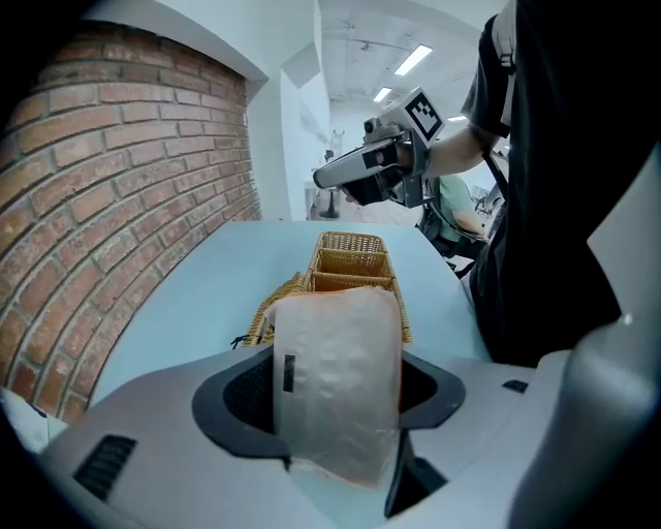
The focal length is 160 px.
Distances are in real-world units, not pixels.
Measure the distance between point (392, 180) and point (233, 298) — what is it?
36.3 cm

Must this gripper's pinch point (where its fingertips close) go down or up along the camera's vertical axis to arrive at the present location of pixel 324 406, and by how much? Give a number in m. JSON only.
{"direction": "down", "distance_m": 0.017}

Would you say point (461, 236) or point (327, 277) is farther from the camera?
point (461, 236)

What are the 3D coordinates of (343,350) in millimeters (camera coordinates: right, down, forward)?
(7, 43, 73)

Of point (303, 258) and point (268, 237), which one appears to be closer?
point (303, 258)

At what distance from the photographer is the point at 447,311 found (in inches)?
10.56

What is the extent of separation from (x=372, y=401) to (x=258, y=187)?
101.9cm

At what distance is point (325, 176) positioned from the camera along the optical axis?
167 mm

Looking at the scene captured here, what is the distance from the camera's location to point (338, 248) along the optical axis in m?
0.328

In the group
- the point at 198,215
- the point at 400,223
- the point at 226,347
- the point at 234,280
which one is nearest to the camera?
the point at 226,347

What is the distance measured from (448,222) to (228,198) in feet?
4.195

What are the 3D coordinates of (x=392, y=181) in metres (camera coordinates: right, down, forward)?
(0.095, -0.129, 0.208)

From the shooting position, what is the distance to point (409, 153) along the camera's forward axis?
159 mm

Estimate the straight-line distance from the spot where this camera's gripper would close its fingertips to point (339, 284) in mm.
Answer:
120

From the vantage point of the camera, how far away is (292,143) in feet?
2.566

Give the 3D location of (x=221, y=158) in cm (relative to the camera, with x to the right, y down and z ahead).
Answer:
(-44.3, -44.4, 48.6)

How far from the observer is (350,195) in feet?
0.737

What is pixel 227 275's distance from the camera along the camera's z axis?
1.122ft

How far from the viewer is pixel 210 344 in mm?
212

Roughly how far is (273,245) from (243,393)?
0.424 m

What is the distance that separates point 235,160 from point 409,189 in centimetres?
77.7

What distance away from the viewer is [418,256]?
1.345 feet

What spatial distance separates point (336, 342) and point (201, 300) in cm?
35.1

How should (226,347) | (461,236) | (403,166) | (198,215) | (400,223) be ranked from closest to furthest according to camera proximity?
(403,166) < (226,347) < (198,215) < (461,236) < (400,223)

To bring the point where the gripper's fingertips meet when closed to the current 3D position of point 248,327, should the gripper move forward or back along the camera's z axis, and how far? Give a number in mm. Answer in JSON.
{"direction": "forward", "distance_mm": 135}

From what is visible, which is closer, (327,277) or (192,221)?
(327,277)

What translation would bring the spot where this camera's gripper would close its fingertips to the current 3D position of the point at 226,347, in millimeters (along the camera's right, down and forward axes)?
(-177, 80, 102)
